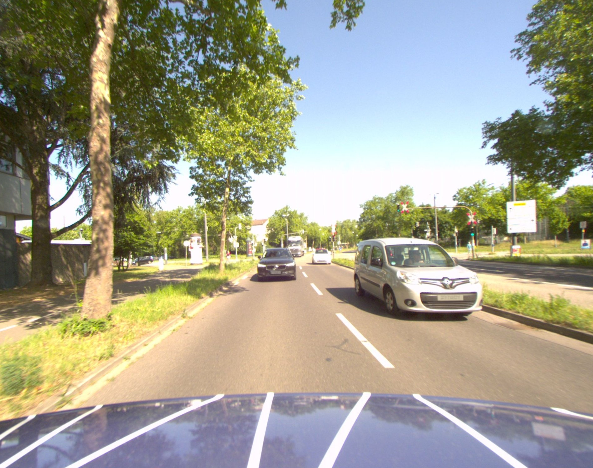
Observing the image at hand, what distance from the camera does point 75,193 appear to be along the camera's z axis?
1171 centimetres

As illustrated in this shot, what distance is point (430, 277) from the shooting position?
7.14 m

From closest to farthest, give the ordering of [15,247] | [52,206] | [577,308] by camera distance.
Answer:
[577,308], [52,206], [15,247]

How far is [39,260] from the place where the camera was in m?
11.6

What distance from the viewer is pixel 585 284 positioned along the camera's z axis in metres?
12.3

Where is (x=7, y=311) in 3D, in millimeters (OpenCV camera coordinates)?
(-8815, 2348, 7772)

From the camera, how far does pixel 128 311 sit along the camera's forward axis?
692 centimetres

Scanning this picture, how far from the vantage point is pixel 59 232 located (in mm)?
12464

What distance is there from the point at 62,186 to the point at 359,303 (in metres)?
12.3

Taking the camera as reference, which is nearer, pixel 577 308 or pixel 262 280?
pixel 577 308

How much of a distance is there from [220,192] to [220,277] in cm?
517

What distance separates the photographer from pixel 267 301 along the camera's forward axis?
30.6 ft

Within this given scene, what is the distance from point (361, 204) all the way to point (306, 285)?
6886 cm

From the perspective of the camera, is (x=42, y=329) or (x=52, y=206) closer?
(x=42, y=329)

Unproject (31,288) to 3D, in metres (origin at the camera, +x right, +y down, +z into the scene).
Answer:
(-11.55, 2.37, 11.28)

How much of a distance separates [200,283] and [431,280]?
31.0 ft

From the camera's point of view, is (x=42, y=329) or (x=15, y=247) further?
(x=15, y=247)

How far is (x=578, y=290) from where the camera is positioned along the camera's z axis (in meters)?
11.0

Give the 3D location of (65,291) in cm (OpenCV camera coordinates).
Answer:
(-1019, 252, 1152)

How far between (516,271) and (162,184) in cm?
2083

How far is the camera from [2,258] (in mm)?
12509

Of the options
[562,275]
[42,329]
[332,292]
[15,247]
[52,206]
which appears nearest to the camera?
[42,329]

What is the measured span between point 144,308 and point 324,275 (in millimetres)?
11547
